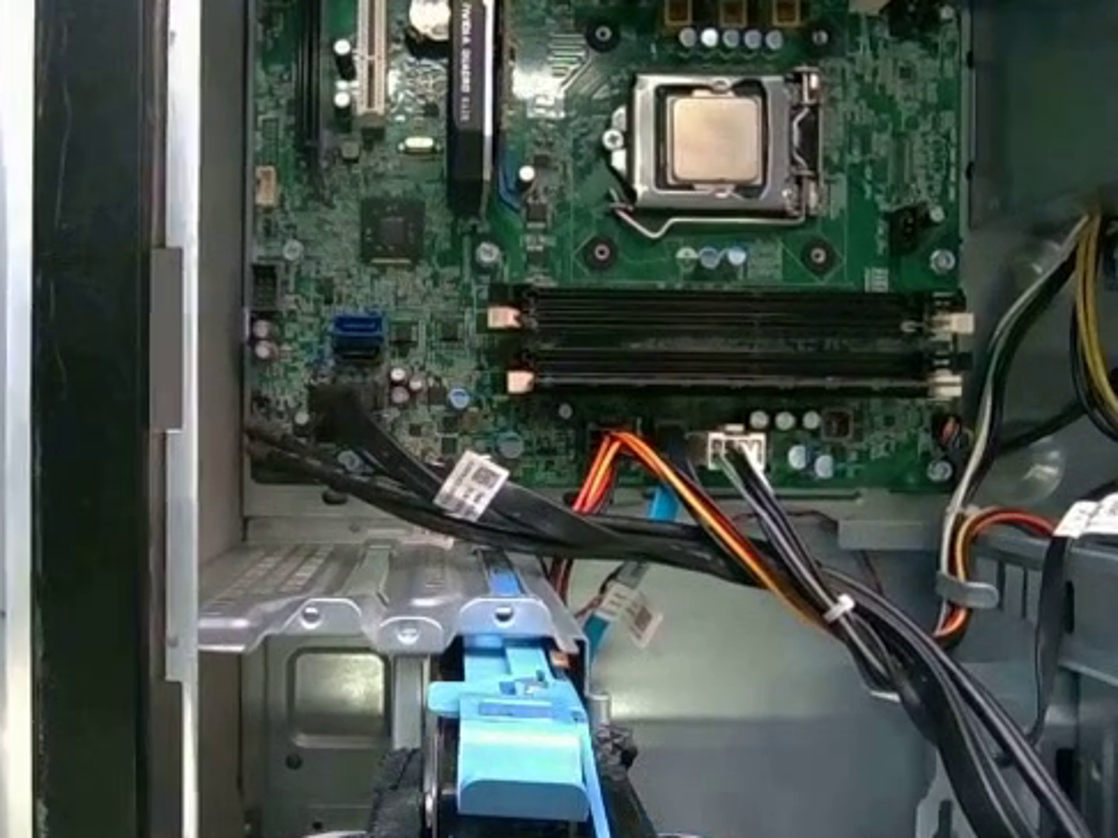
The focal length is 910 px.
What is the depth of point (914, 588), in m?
0.321
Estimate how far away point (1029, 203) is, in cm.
29.1
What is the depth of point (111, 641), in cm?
15.3
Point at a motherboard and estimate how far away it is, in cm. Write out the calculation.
Pixel: (610, 136)
Edge pixels: (254, 181), (962, 181)
Apparent size = 962 - 254 = 708 px
Real size ≈ 24.4 cm
Distance = focal length * real size / apparent size = 910 * 24.4 / 708 = 31.4 cm
